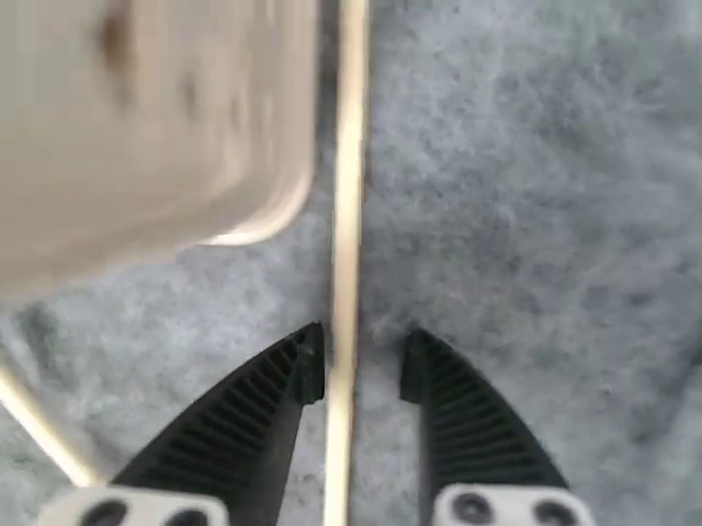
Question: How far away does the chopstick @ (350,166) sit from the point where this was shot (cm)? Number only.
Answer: 11.4

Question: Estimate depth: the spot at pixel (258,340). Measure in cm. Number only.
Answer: 12.5

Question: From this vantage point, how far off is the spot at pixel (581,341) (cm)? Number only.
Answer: 11.8

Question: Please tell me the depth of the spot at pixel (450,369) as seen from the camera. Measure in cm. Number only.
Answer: 10.6

